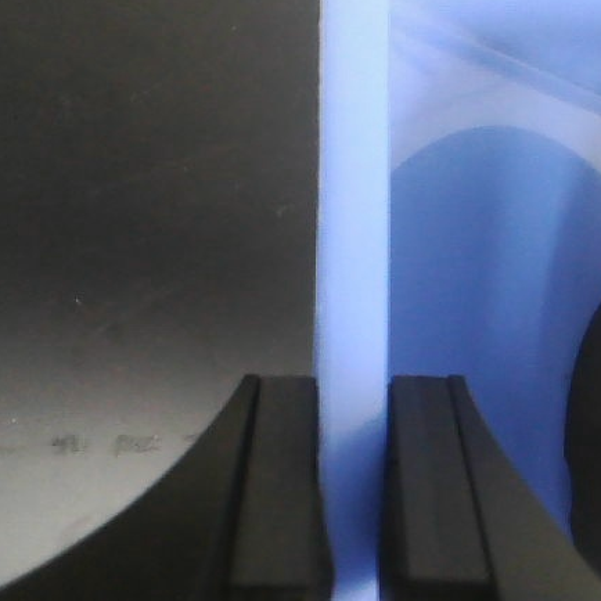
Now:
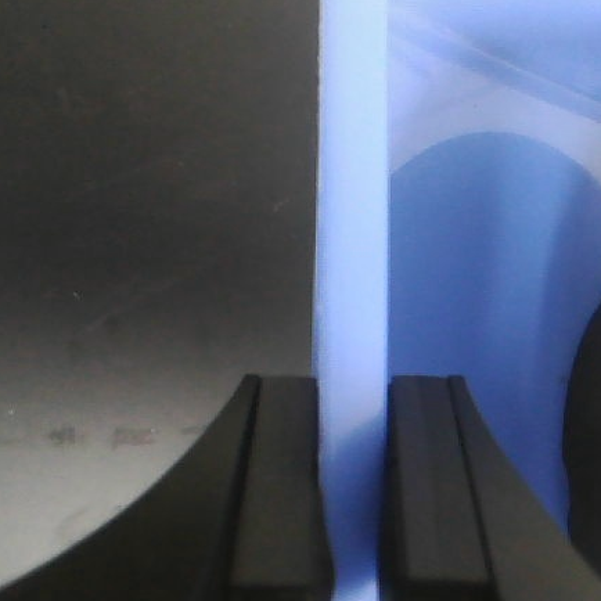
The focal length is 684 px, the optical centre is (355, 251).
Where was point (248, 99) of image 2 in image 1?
[252, 102]
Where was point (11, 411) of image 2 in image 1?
[13, 419]
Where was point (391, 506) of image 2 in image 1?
on the gripper
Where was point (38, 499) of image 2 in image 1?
[39, 506]
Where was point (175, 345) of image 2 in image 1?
[177, 351]
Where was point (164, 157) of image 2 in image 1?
[167, 162]
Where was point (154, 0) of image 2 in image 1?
[158, 3]
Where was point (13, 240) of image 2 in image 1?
[15, 246]
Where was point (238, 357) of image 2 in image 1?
[241, 363]
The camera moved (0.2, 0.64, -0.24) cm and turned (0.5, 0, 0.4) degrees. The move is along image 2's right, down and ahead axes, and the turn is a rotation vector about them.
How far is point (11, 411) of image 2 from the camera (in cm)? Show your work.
Same point in image 1: (13, 419)
Lens distortion: small
Corrected for the turn = (13, 419) rotated by (-0.5, 0, -0.4) degrees = (13, 428)
Disparity in y = 428 - 411 = 17 px
Pixels from centre = 428 - 251 = 177 px
Depth = (focal length * move down - pixels from centre * move ahead) / disparity = (684 * 0.64 - 177 * (-0.24)) / 17 = (437.76 - (-42.48)) / 17 = 480.24 / 17 = 28.2 cm
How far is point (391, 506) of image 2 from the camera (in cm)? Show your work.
Same point in image 1: it moves with the camera, so can't triangulate
Estimated depth: about 8.0 cm
